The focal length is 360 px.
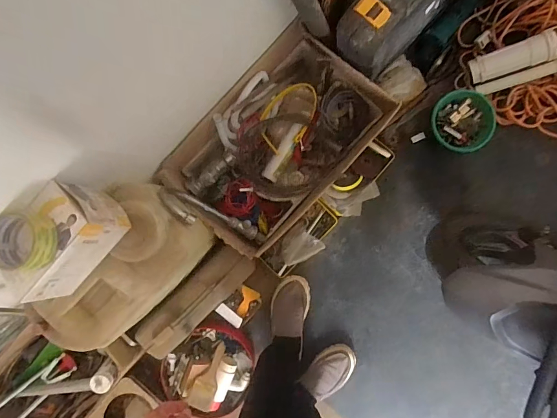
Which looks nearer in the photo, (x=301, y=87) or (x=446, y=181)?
(x=301, y=87)

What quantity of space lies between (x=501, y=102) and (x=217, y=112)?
790mm

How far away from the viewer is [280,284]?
1.058 meters

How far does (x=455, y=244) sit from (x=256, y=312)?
0.590 metres

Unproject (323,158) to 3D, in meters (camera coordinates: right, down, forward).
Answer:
(0.122, -0.136, 0.984)

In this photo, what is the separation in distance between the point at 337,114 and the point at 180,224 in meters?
0.545

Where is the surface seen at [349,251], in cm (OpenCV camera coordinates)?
(21.4, 12.8, 109.5)

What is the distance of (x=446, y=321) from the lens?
1.070 m

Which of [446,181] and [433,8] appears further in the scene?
[446,181]

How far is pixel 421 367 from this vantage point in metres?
1.083

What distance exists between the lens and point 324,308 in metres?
1.081

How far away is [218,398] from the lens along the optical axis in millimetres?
1014

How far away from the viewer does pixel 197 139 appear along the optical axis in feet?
3.005

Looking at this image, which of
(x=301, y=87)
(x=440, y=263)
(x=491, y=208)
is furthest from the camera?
(x=491, y=208)

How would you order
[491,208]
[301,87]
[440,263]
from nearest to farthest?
[440,263]
[301,87]
[491,208]

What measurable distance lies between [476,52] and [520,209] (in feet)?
1.592

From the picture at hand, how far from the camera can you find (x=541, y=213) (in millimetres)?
1081

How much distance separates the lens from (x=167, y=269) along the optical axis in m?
0.724

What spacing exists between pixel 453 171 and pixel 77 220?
104.0 cm

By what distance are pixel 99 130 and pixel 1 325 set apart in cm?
48.6

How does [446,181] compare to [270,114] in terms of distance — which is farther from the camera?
[446,181]

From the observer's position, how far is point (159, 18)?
31.80 inches

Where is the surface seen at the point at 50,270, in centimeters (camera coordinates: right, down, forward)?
(-35.4, 9.6, 56.5)
